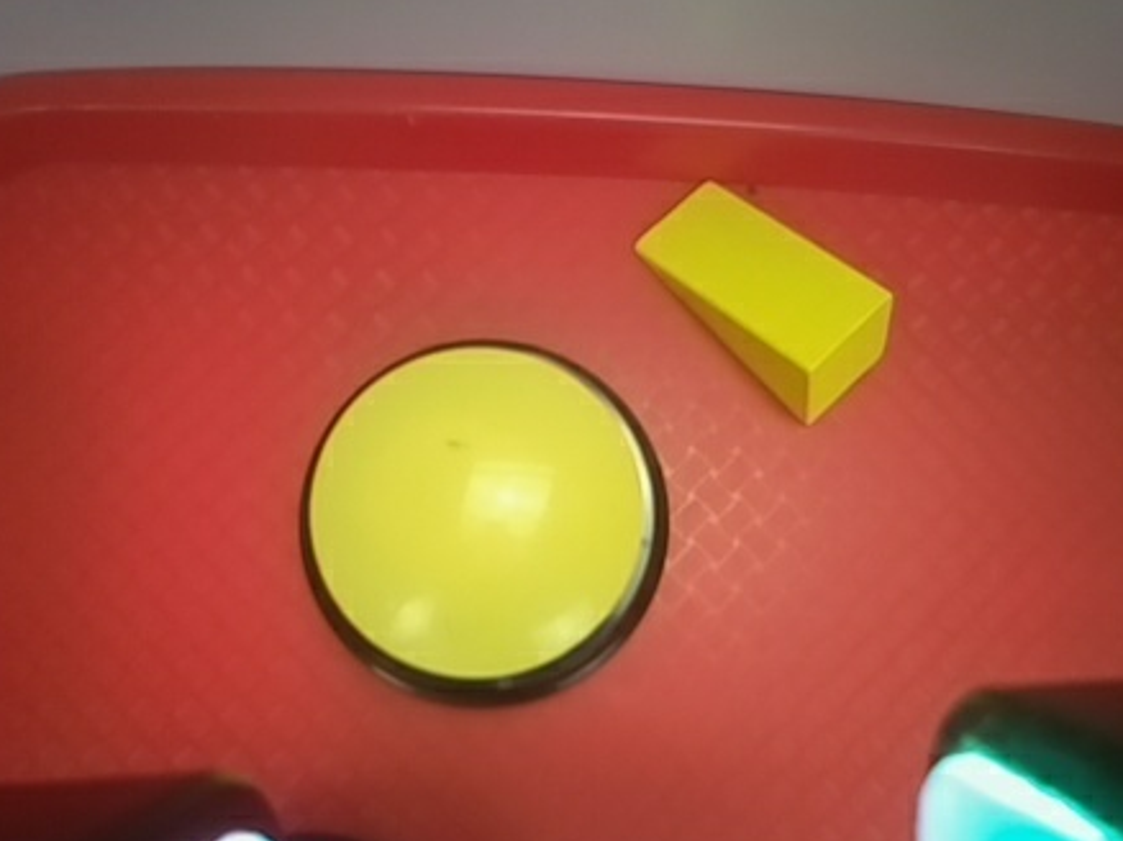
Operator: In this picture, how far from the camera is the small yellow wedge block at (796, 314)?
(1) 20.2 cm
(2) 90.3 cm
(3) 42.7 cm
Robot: (1)
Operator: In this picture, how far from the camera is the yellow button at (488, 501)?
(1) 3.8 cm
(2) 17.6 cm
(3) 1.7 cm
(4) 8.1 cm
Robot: (2)
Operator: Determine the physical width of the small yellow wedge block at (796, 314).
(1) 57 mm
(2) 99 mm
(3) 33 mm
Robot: (3)
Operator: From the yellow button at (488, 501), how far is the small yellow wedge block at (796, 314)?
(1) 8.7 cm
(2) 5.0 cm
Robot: (1)
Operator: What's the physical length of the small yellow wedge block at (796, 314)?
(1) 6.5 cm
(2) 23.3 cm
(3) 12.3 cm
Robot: (1)
